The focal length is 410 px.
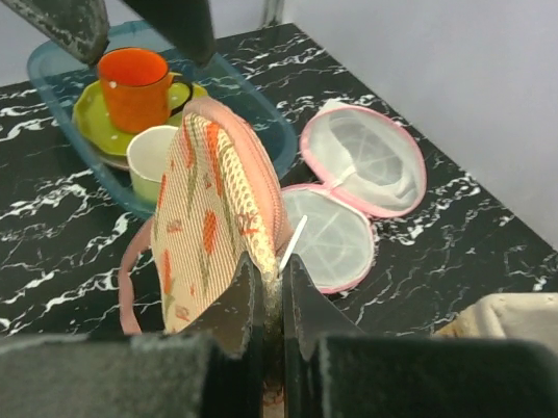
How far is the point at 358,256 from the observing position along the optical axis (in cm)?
52.1

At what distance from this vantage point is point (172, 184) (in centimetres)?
22.8

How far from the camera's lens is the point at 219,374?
1.66 inches

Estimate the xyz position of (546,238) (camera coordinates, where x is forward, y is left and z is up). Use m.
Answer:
(0.625, -0.412, -0.046)

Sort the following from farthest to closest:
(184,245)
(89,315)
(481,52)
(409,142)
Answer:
(481,52) → (409,142) → (89,315) → (184,245)

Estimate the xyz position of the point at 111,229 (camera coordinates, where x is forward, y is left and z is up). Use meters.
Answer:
(0.497, 0.204, -0.025)

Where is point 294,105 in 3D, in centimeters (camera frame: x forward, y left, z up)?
(70.9, -2.6, 18.0)

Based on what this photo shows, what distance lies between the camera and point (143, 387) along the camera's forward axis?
31mm

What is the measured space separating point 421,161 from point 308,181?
0.524ft

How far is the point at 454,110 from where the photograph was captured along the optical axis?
665 millimetres

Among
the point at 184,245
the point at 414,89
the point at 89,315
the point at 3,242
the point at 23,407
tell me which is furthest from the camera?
the point at 414,89

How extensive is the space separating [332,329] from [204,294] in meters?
0.124

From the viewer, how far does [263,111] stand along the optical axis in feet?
1.861

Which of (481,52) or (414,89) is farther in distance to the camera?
(414,89)

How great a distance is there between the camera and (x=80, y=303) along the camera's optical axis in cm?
43.6

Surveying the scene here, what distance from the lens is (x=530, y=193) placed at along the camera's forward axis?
617mm

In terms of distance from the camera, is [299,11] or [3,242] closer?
[3,242]

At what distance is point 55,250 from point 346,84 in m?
0.571

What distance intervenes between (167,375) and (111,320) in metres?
0.445

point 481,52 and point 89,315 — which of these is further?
point 481,52

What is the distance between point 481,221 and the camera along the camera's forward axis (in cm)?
62.3

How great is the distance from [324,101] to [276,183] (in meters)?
0.627

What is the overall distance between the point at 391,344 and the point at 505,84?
66.3 centimetres
